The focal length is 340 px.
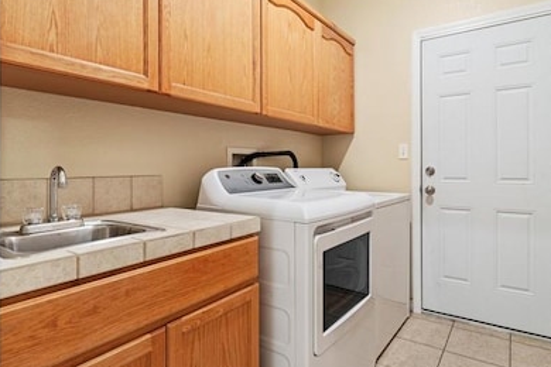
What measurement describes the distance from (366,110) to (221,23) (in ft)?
5.05

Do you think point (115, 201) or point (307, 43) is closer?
point (115, 201)

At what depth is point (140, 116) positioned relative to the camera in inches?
64.4

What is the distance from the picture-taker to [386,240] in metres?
1.99

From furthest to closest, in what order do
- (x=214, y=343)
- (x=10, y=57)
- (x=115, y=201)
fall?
(x=115, y=201), (x=214, y=343), (x=10, y=57)

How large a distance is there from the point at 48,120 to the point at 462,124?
2.35 meters

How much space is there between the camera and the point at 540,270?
200 centimetres

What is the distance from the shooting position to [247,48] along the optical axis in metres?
1.65

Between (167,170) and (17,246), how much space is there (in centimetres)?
71

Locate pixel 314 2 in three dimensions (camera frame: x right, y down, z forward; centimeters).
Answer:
(34, -155, 279)

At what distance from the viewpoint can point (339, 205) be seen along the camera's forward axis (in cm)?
147

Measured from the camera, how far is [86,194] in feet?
4.75

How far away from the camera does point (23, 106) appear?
4.17ft

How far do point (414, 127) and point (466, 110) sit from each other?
36cm

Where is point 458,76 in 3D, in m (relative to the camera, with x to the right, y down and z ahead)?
(1.29, -0.75, 2.24)

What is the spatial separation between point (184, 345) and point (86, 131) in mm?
944

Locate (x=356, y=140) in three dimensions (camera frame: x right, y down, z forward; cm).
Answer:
(69, -36, 274)

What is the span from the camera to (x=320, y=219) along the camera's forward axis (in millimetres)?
1327

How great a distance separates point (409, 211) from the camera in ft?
7.78

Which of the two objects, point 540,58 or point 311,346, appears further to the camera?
point 540,58

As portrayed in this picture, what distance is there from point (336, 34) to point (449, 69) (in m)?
0.85

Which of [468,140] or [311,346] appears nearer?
[311,346]

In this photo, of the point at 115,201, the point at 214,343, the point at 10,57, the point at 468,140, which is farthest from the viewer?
the point at 468,140
